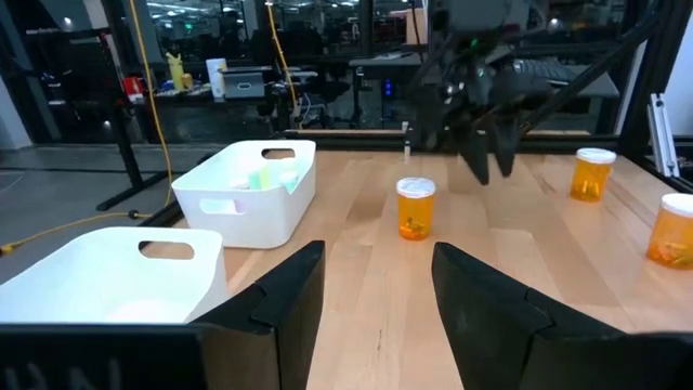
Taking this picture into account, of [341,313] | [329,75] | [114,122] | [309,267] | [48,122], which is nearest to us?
[309,267]

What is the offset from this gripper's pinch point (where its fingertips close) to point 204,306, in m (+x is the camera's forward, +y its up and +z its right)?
(0.156, -0.063, -0.121)

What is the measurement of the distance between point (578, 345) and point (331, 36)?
316.7 cm

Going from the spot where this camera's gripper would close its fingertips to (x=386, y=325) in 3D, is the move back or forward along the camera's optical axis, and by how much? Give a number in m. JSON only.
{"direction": "forward", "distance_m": 0.203}

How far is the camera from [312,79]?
8.541 ft

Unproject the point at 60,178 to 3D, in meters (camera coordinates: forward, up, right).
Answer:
(3.045, 0.177, -2.542)

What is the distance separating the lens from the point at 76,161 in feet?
11.248

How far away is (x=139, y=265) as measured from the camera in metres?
0.334

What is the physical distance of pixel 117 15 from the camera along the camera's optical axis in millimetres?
2417

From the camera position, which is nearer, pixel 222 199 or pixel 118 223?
pixel 222 199

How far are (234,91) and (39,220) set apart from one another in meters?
1.657

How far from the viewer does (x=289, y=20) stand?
287.4cm

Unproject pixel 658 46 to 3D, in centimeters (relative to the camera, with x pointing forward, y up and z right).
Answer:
(58.9, 25.8, 52.4)

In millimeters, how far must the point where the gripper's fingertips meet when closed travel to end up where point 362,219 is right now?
385

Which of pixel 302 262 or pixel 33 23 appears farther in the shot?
pixel 33 23

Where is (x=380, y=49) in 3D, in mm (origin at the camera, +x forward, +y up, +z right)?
(1248, 532, 111)

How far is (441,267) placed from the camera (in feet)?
0.318

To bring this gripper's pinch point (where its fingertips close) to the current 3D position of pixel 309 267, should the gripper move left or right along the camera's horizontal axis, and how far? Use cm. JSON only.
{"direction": "left", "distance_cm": 2.0}

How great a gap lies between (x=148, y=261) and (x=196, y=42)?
120.61 inches

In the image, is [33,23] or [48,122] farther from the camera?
[48,122]

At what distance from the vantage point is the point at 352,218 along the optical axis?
19.64 inches

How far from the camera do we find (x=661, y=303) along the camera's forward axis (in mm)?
319

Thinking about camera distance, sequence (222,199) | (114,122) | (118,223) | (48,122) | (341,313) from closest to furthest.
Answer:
(341,313) → (222,199) → (118,223) → (114,122) → (48,122)

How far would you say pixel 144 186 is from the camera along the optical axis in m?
2.721

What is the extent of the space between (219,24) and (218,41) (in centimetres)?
13.4

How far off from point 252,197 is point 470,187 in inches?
13.99

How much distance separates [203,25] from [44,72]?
3.785 ft
